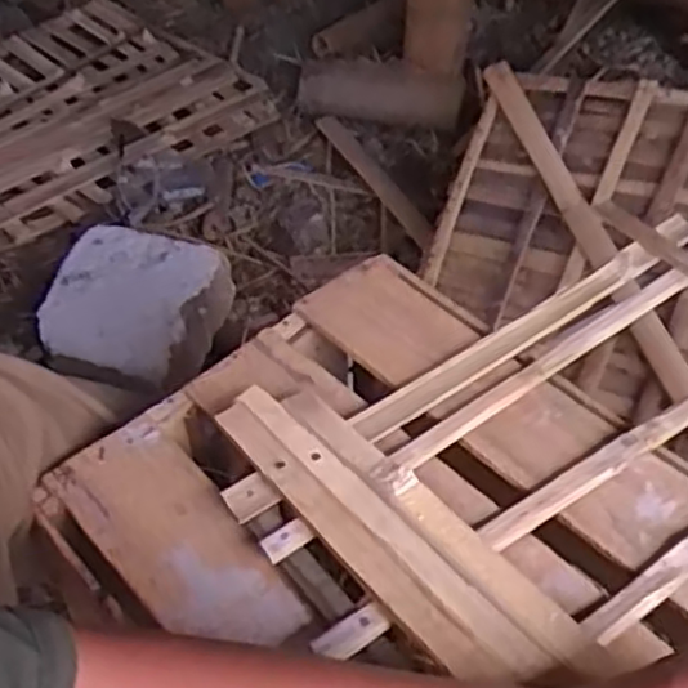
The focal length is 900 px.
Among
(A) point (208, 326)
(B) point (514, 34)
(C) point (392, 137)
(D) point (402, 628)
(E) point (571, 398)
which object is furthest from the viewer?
(B) point (514, 34)

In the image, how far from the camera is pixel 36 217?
3.975 feet

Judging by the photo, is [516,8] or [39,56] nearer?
[39,56]

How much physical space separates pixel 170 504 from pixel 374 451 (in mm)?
145

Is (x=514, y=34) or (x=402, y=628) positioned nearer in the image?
(x=402, y=628)

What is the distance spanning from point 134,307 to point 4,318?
7.84 inches

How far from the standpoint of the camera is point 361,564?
562 millimetres

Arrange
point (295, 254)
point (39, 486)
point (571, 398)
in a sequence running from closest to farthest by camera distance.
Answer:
point (39, 486) < point (571, 398) < point (295, 254)

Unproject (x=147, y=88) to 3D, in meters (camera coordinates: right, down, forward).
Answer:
(-0.310, -0.404, 1.392)

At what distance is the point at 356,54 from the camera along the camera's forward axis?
4.751ft

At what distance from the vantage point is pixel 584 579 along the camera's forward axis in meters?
0.588

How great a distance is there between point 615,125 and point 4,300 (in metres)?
0.795

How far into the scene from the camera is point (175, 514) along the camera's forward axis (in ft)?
2.004

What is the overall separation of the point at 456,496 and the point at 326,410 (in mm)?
111

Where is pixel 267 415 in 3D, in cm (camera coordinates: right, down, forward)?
(-5.5, 5.1, 63.9)

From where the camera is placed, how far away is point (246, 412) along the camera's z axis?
632 millimetres

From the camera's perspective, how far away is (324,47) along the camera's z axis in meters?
1.423

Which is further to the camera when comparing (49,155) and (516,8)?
(516,8)

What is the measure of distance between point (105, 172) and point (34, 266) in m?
0.179

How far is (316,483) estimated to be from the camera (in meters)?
0.605

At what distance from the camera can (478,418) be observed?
666 millimetres

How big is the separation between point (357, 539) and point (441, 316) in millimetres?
233

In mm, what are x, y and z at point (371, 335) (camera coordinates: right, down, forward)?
(22, -7, 734)
